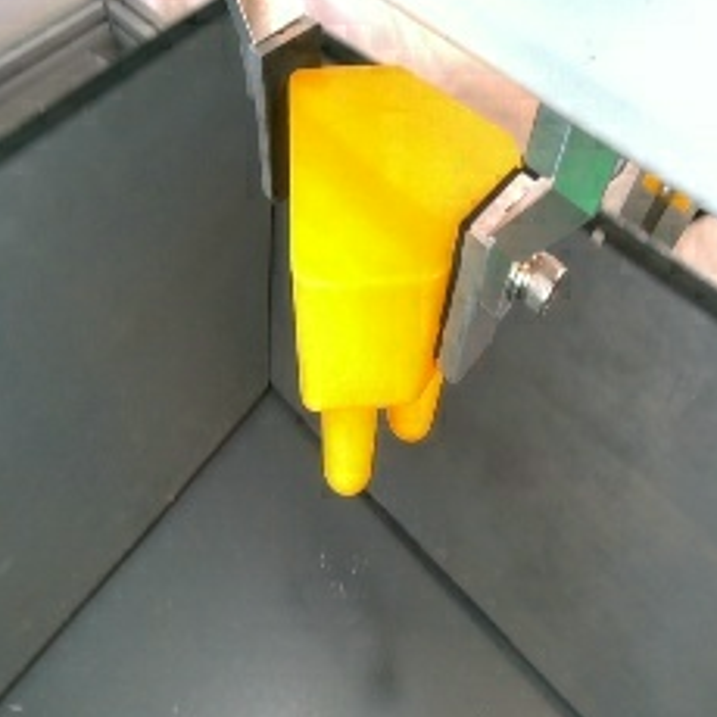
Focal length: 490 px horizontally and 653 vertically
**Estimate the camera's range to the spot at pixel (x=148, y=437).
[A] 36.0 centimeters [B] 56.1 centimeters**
A

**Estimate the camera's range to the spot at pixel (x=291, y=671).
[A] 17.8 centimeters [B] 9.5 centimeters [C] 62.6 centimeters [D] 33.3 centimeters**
D

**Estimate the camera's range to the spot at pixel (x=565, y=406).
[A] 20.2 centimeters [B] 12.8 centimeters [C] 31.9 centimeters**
C

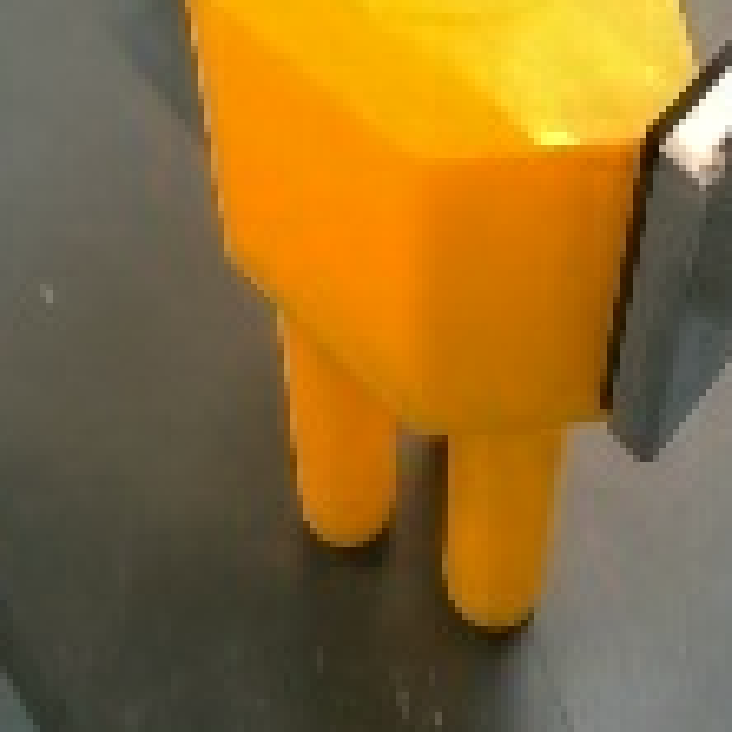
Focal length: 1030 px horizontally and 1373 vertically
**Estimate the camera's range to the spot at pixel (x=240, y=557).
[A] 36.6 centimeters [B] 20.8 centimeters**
B

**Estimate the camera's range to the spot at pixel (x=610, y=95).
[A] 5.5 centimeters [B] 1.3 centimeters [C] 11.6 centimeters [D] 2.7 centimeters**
C

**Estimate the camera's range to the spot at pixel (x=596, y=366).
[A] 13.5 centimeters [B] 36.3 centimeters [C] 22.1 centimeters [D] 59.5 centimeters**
A

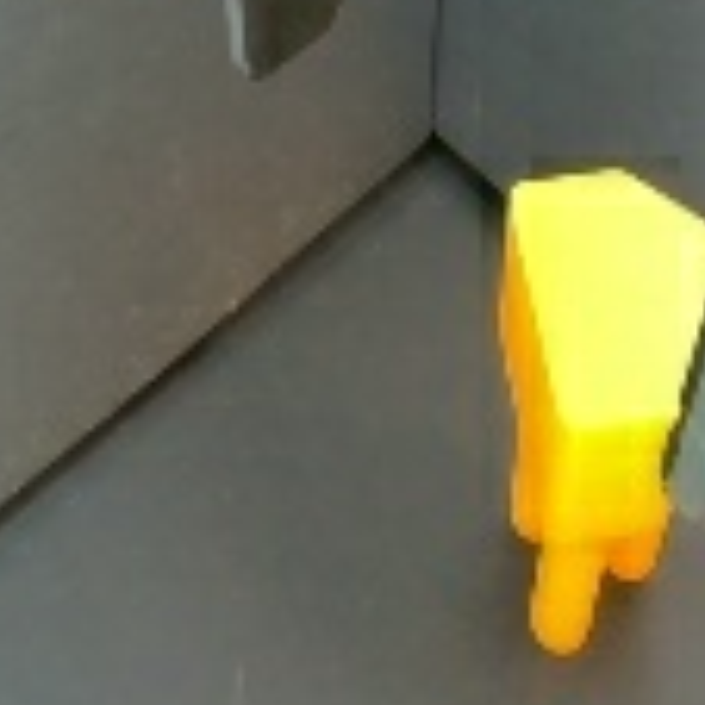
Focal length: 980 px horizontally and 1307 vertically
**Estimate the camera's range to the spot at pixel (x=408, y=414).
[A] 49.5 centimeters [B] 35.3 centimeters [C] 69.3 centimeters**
B

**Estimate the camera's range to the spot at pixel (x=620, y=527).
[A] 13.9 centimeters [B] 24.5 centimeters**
B

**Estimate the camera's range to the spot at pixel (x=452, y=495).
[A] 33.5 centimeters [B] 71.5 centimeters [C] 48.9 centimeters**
A

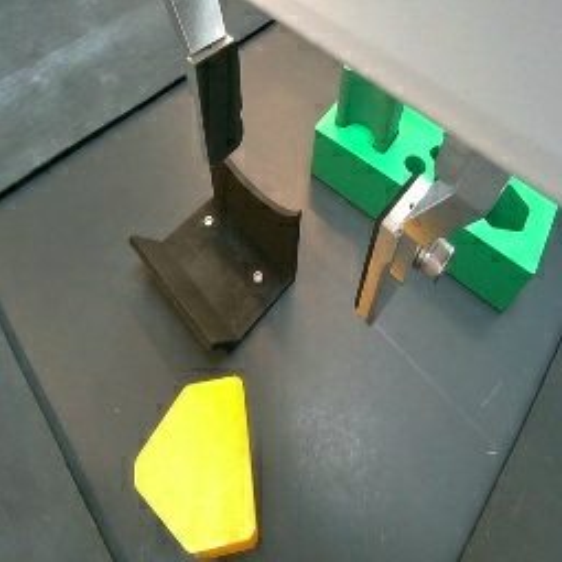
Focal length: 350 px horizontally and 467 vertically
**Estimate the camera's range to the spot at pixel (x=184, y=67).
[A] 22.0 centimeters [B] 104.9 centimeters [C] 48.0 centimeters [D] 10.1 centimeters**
C

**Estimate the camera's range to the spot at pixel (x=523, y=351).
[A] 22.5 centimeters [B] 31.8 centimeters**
B

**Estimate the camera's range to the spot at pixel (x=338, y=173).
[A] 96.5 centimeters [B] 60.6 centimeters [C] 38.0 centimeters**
C

